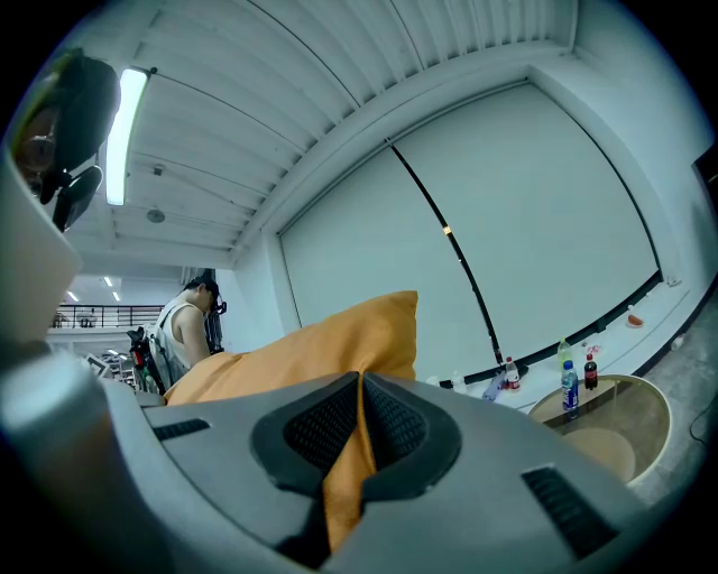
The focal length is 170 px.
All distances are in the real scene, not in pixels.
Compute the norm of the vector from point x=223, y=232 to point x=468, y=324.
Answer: 3.06 metres.
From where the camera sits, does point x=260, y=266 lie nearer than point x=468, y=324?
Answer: No.
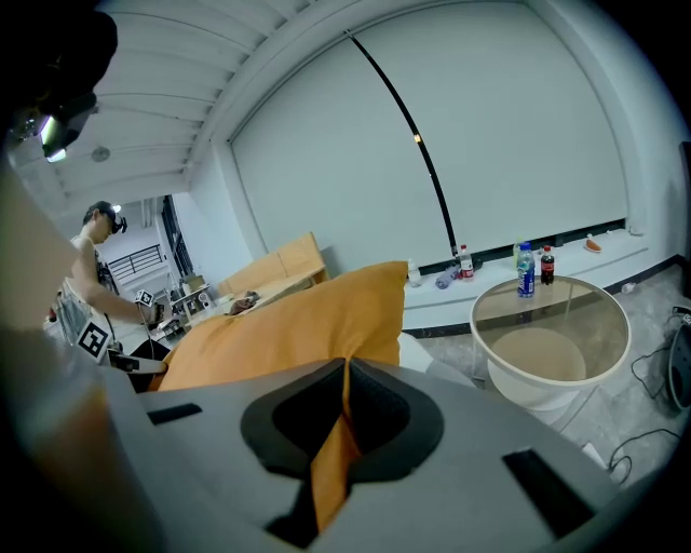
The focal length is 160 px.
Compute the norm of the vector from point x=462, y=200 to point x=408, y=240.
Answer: 0.44 metres.
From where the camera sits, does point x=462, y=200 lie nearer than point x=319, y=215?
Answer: Yes.
